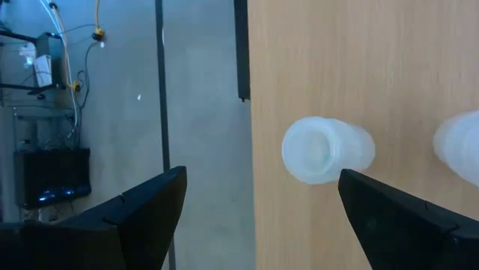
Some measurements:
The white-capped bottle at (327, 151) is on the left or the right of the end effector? Should be right.
